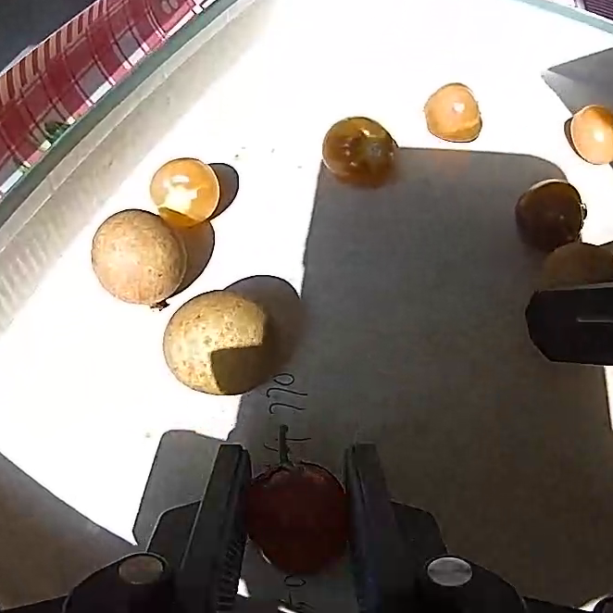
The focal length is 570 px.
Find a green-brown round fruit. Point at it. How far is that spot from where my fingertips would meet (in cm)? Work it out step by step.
Where the fingertips would meet: at (297, 464), depth ~ 13.1 cm
Green-brown round fruit: at (135, 248), depth ~ 14.0 cm
Ahead = object depth - fingertip depth = 14.0 - 13.1 = 0.9 cm
Right of the fingertips ~ -4.1 cm
Down from the fingertips ~ -5.2 cm
Total distance = sqrt(ahead**2 + right**2 + down**2) = sqrt(0.9**2 + (-4.1)**2 + (-5.2)**2) = 6.7 cm
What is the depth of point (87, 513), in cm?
12.3
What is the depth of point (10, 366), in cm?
14.5
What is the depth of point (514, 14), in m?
0.220
